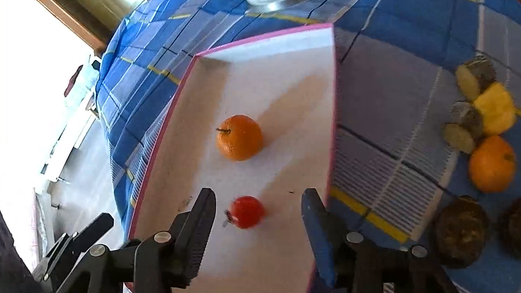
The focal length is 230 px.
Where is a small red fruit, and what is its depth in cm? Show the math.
Location: (245, 212)
Edge pixels: (236, 226), (255, 197)
Size in pixels = √((255 - 236)² + (226 - 197)²) = 35 px
Actual size ≈ 2.7 cm
Distance = focal length × actual size / size in pixels = 230 × 2.7 / 35 = 17.7 cm
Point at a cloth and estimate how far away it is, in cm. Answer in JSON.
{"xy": [407, 25], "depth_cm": 19.1}
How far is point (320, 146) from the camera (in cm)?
18.0
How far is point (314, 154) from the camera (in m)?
0.180
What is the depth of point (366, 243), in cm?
7.1
